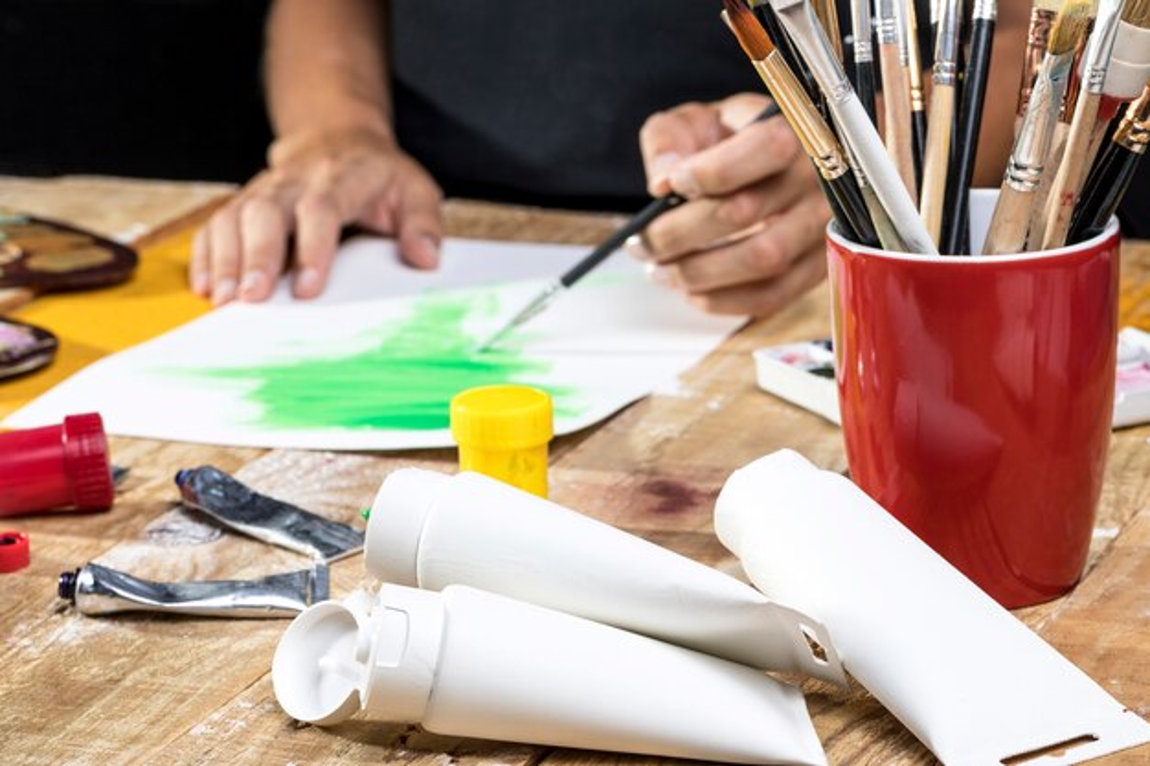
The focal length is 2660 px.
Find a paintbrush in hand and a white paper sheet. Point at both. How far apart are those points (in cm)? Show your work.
Paintbrush in hand: pixel (594, 258), depth ≈ 103.5 cm
White paper sheet: pixel (392, 355), depth ≈ 99.3 cm
Offset in the image plane ≈ 8.5 cm
Depth offset = 103.5 - 99.3 = 4.2 cm
Distance = √(offset in the image plane² + depth offset²) = √(8.5² + 4.2²) = 9.5 cm
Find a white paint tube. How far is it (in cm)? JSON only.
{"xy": [581, 572], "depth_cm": 70.6}
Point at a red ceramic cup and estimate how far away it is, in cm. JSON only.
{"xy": [981, 401], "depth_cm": 73.2}
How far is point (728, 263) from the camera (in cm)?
103.0
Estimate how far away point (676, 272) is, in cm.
104.8
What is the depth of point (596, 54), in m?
1.308
